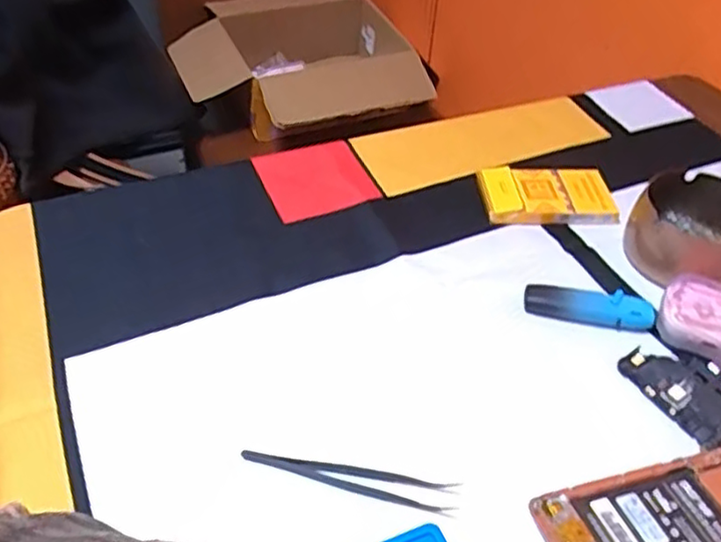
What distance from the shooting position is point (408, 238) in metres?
0.499

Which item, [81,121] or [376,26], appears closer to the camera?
[81,121]

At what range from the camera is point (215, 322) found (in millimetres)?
441

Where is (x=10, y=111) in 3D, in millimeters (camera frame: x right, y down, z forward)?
(-444, -202, 850)

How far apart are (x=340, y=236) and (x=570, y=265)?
172 mm

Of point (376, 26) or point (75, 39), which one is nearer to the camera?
point (75, 39)

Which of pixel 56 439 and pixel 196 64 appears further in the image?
pixel 196 64

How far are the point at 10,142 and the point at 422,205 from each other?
0.632m

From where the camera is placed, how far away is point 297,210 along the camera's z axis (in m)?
0.519

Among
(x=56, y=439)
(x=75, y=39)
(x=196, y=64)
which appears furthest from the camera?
(x=196, y=64)

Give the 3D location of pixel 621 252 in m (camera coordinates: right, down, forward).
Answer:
(0.201, -0.014, 0.517)

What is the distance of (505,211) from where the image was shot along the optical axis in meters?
0.512

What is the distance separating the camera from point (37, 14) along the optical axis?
87.5 cm

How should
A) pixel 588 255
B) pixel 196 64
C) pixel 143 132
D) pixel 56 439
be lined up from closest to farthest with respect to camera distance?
pixel 56 439, pixel 588 255, pixel 143 132, pixel 196 64

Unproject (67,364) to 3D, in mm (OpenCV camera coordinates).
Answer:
(-179, 57, 410)

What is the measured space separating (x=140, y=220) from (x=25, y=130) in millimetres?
480

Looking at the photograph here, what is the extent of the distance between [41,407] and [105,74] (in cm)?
75.2

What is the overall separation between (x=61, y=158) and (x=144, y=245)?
0.528m

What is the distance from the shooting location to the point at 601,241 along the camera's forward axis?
519 mm

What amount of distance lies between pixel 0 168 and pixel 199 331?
1.880 feet

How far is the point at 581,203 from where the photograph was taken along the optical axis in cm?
52.6

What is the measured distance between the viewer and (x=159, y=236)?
496 mm

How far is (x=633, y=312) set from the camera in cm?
44.4
